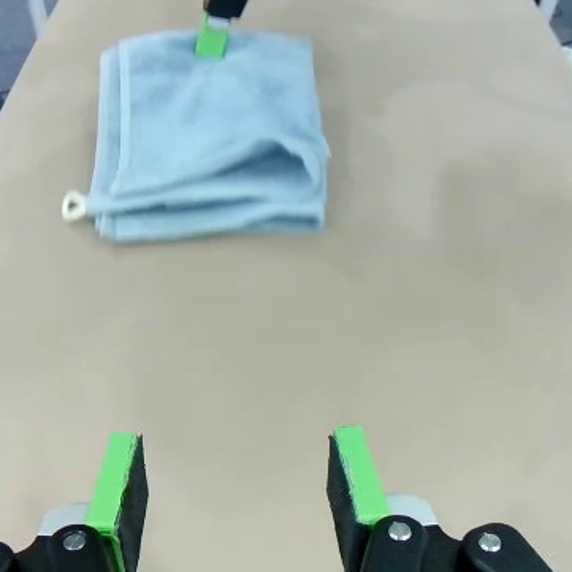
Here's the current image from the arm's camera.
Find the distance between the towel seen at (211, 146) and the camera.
39.9 cm
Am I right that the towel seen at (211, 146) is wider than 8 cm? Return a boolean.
true
